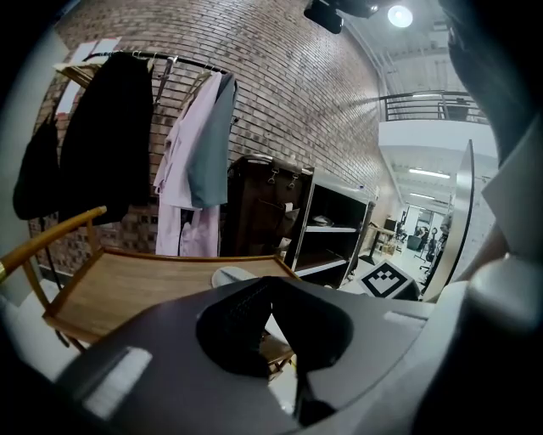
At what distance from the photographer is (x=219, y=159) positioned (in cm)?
36.2

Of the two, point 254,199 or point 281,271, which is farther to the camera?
point 254,199

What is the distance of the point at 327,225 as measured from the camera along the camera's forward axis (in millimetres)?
823

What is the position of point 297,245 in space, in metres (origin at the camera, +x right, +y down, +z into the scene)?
(0.131, 0.151, 0.635)

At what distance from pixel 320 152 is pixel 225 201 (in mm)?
1216

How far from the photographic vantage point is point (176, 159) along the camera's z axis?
11.70 inches

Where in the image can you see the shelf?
(128, 285)

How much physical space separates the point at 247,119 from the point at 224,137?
0.602 meters

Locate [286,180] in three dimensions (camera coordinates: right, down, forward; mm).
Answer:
(64, -153, 545)

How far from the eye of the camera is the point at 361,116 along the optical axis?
5.209 feet

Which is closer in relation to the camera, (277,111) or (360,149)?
(277,111)

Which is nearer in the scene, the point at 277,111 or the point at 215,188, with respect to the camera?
the point at 215,188

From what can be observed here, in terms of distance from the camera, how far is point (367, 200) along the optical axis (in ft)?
3.102

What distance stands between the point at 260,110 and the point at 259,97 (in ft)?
0.384

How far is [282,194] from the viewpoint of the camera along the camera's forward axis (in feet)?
1.840

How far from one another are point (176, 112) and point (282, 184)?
0.774 m

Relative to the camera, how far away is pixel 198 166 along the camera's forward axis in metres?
0.322

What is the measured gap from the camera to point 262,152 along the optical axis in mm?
900
